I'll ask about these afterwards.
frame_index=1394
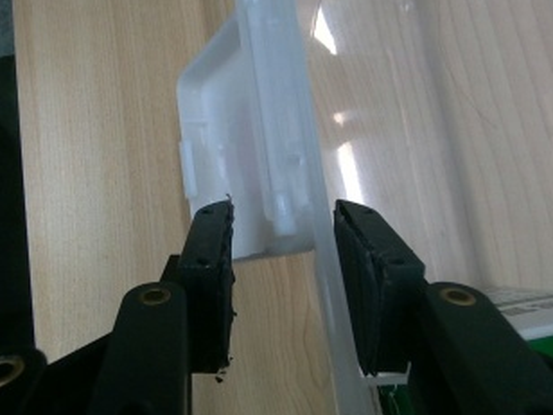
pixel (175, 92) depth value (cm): 18.7
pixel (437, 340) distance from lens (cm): 6.3
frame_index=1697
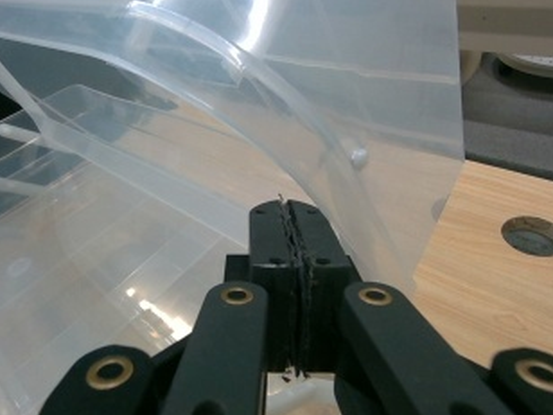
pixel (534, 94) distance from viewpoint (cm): 161.1
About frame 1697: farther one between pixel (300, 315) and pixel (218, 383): pixel (300, 315)
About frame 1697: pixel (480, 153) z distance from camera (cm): 140.9
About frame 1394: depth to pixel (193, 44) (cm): 19.1
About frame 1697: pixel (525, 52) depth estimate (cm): 120.3
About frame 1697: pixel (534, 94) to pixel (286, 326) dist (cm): 189.6
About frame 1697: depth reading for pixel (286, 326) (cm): 8.4
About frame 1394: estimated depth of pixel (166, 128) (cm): 18.4
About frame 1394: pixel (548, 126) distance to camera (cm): 18.9
